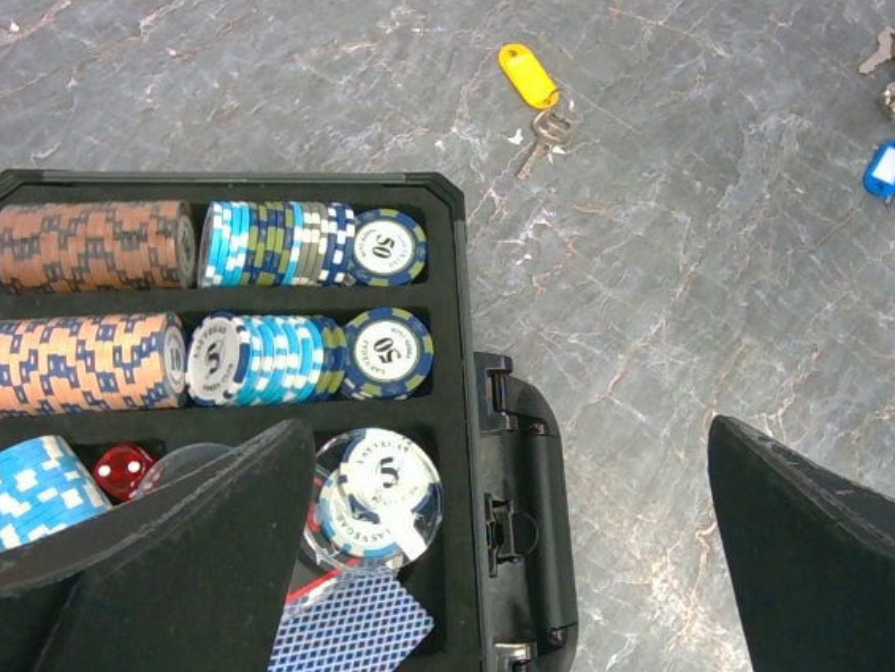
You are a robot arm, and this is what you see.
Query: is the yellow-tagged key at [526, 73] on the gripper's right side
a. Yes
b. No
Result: a
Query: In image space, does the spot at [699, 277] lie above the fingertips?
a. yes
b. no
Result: a
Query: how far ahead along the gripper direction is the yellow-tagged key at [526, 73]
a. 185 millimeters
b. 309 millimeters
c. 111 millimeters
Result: b
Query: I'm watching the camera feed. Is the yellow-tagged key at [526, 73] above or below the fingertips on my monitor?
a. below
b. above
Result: b
